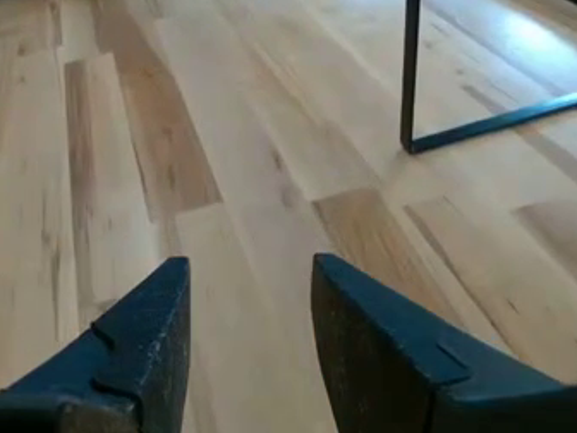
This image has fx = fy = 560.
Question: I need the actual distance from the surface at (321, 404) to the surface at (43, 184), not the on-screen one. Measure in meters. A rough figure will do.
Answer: Somewhere around 0.22 meters.

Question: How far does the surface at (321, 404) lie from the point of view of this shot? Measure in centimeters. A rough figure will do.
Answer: Close to 23 centimeters.

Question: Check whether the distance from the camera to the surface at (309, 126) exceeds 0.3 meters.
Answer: Yes

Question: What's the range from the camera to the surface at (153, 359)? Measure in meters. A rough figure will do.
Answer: Looks like 0.06 meters.

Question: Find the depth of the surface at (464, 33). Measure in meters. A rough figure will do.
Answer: Estimated at 0.45 meters.

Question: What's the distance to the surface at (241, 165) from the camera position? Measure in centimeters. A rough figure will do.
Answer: 34 centimeters.

